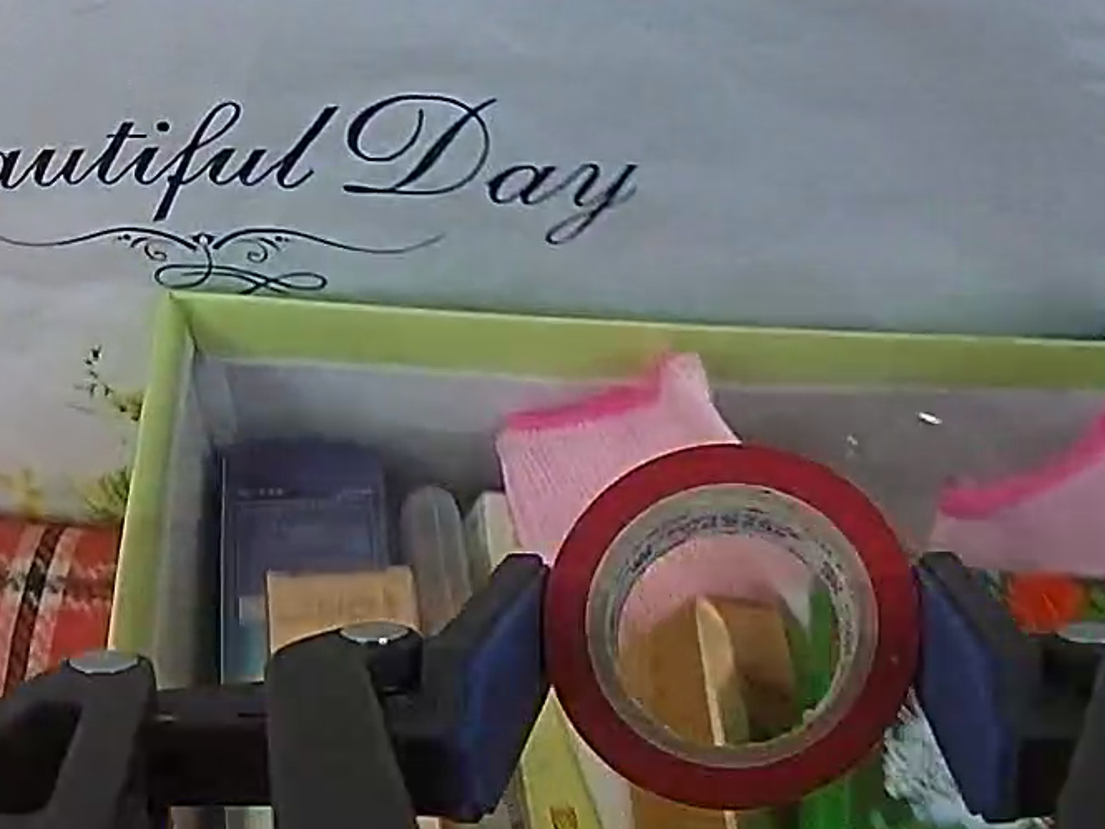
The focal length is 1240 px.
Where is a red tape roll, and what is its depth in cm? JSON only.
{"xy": [688, 494], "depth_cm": 14.3}
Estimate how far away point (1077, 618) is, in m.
0.229
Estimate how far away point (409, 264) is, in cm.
24.6
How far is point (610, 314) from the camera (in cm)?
26.4
